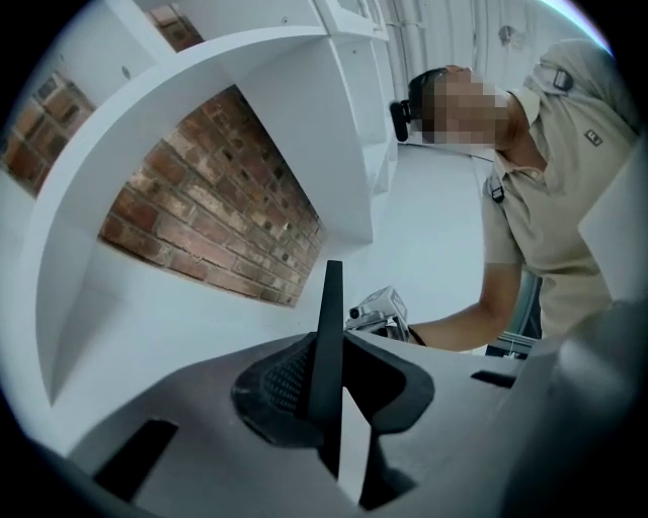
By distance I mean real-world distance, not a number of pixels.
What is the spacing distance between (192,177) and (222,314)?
0.349 m

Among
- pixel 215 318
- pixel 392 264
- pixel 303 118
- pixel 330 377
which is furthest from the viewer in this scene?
pixel 392 264

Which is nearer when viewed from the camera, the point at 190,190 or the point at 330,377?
the point at 330,377

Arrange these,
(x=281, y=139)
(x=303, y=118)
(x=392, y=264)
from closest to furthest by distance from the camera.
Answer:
1. (x=303, y=118)
2. (x=281, y=139)
3. (x=392, y=264)

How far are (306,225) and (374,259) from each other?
0.370 metres

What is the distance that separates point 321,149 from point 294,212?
0.337 metres

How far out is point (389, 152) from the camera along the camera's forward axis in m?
0.822

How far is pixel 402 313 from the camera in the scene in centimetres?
24.2

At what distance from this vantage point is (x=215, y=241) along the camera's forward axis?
378 millimetres

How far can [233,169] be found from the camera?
1.182ft

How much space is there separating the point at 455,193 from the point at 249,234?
4.857ft

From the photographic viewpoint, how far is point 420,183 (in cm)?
111.9

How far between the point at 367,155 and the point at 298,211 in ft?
1.232

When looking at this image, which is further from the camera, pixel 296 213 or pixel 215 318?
pixel 296 213

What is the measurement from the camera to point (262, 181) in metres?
0.463

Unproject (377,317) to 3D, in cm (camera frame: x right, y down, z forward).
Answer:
(8.4, 9.8, 23.7)

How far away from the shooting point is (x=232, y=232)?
1.380 ft

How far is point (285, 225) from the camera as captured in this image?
62.2 centimetres

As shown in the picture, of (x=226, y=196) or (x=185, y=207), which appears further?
(x=226, y=196)

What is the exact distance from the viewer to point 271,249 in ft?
1.944

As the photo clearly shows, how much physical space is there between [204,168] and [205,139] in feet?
0.248

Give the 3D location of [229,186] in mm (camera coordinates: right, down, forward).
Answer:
(-273, -201, 368)

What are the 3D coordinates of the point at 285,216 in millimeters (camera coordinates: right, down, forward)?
(-168, -171, 605)
